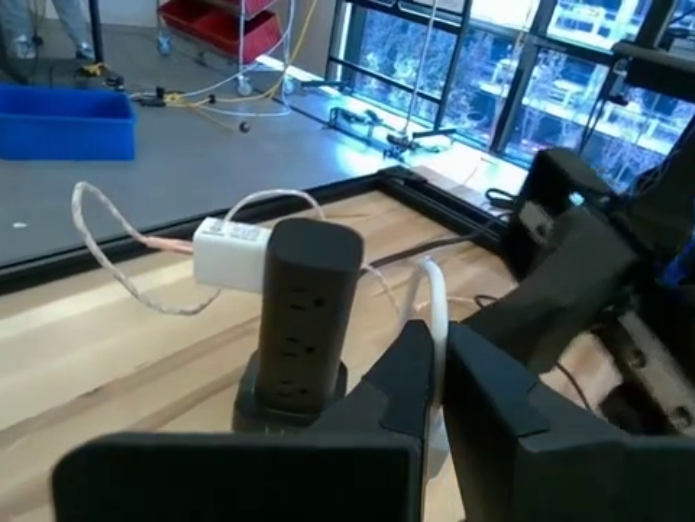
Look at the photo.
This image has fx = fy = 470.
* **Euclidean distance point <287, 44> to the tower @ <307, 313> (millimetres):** 4101
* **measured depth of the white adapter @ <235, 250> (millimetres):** 306
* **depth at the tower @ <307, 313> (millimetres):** 299
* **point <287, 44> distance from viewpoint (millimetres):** 3940
